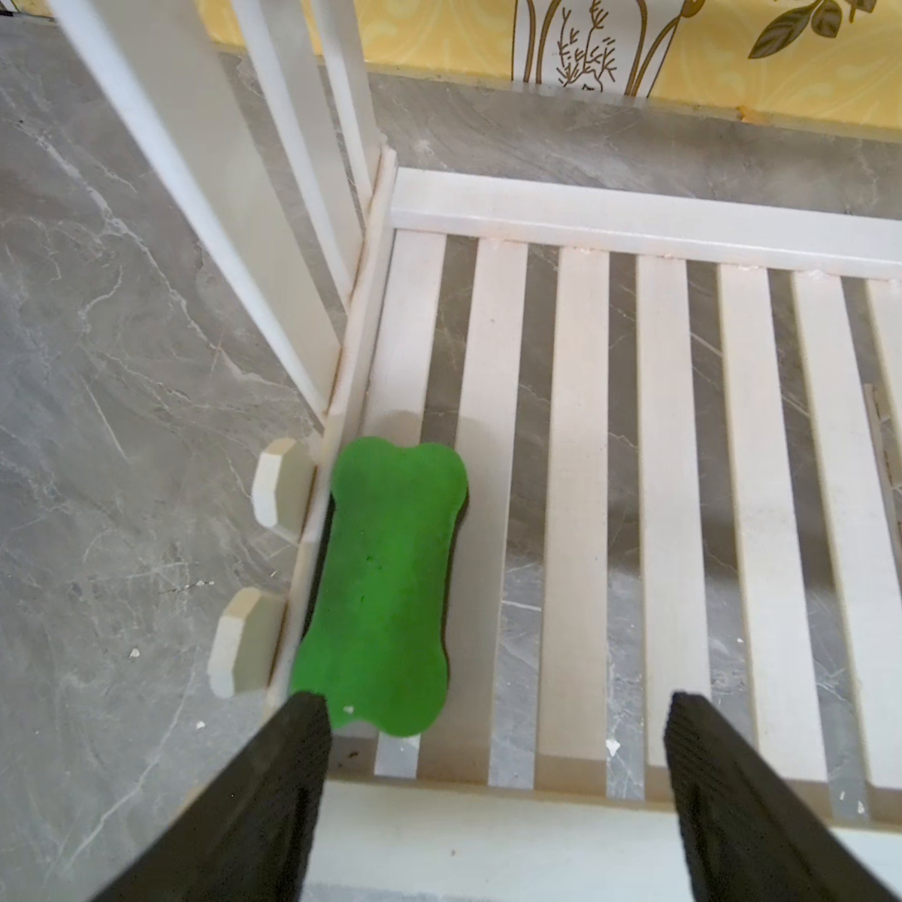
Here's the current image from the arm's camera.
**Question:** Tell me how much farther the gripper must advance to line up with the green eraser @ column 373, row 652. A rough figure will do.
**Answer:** about 0.03 m

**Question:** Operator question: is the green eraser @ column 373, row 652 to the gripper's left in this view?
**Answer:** yes

